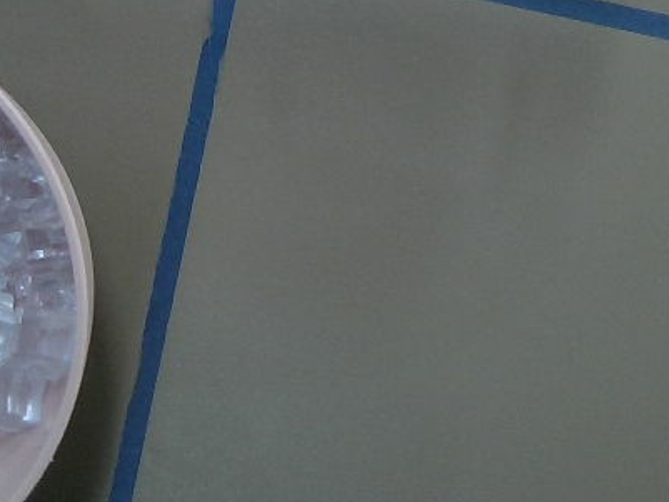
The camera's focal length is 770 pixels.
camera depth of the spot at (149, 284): 335 mm.
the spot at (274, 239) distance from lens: 335 mm.
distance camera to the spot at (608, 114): 335 mm.
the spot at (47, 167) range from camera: 232 mm.
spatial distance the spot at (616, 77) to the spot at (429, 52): 81 mm.
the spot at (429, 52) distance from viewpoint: 327 mm.
